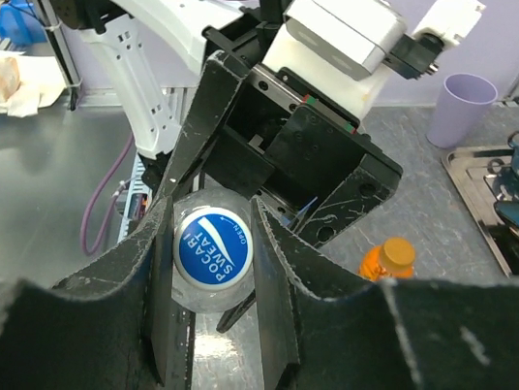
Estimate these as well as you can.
**If a finger tracing straight across the picture must touch the blue-capped bottle at [214, 248] before the small orange bottle at [390, 259], does it start from the right or left?**
Left

**Which direction, left or right, is a sideways-moving arm going if it passes over the small orange bottle at [390, 259] before the lilac cup?**
Right

**Trading the positions of the blue-capped bottle at [214, 248] and the lilac cup, which of them, the blue-capped bottle at [214, 248] or the lilac cup, moves to the left?**
The lilac cup

**Considering only the lilac cup and the small orange bottle at [390, 259], is the lilac cup in the background or the foreground?**
The background

